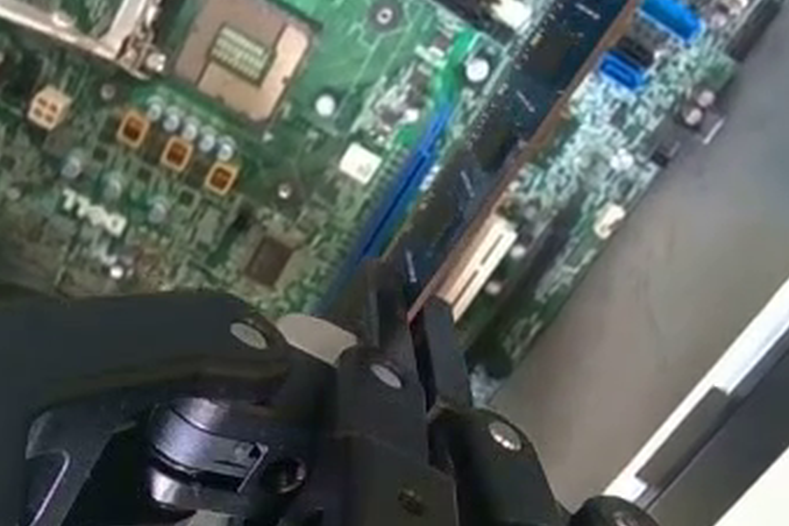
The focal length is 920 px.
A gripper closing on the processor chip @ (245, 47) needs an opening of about 4.0cm.
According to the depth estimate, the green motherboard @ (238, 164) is 35.4cm from the camera.
